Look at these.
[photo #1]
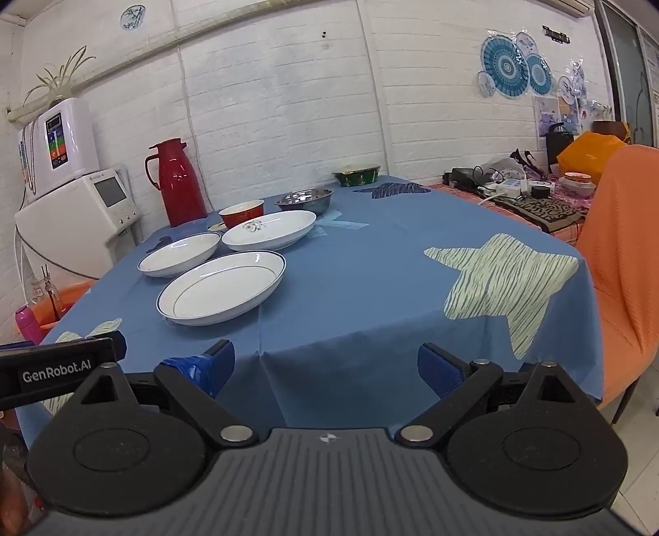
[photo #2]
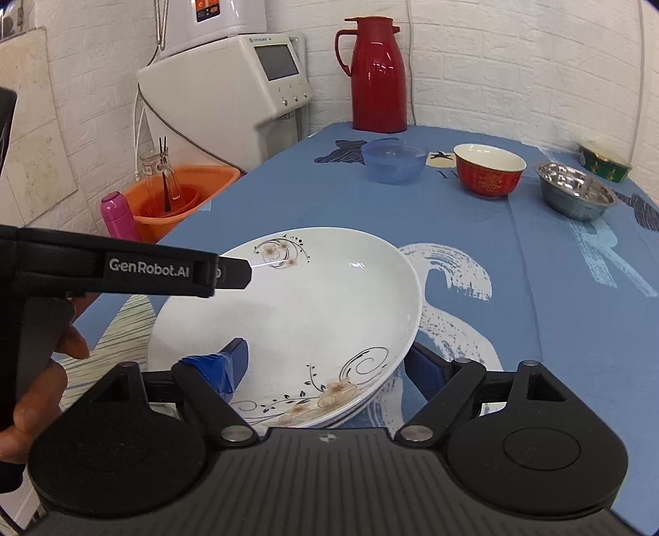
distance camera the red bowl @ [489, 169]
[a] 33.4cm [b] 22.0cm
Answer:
[a]
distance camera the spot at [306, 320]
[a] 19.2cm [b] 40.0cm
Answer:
[a]
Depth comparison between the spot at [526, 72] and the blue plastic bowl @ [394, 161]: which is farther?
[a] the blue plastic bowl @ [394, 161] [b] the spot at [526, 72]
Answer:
[b]
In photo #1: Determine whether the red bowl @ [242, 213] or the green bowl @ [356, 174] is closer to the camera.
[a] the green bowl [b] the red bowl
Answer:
[b]
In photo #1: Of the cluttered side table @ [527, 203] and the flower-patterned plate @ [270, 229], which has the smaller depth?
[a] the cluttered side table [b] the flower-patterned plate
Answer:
[b]
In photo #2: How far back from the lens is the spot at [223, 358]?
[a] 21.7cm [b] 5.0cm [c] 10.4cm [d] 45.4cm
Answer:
[c]
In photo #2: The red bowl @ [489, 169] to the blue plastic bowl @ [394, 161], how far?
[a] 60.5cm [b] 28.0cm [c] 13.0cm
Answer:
[c]
